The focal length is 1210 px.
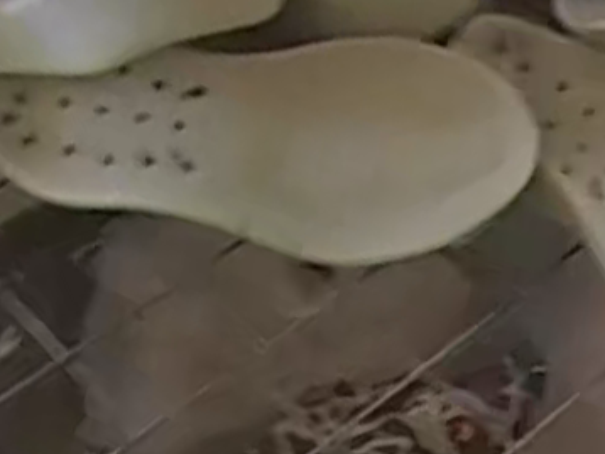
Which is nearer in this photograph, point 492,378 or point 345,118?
point 345,118

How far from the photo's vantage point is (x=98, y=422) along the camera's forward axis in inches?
55.67

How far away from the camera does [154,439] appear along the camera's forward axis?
4.635 ft

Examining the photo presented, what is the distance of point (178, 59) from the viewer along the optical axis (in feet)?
2.22

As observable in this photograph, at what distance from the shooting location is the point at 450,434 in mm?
1456

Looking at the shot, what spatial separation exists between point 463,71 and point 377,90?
4.8 centimetres

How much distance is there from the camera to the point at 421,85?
26.13 inches

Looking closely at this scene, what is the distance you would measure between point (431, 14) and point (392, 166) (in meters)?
0.11

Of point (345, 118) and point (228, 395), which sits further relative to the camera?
point (228, 395)

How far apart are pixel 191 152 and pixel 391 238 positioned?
121mm

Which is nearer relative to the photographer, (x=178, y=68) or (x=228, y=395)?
(x=178, y=68)

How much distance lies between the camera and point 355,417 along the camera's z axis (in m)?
1.43

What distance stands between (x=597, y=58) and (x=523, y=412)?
2.887 feet

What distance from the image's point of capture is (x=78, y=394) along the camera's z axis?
1396 millimetres

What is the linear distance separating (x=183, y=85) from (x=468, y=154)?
163 mm

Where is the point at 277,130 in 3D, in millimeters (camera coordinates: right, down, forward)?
(-14, -53, 679)

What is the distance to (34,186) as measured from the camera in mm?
694

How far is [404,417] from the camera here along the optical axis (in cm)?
145.1

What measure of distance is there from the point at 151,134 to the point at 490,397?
0.92m

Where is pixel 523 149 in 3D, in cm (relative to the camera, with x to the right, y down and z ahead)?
(12.1, -4.2, 67.0)

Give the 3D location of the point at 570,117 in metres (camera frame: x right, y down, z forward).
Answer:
(0.156, -0.064, 0.713)
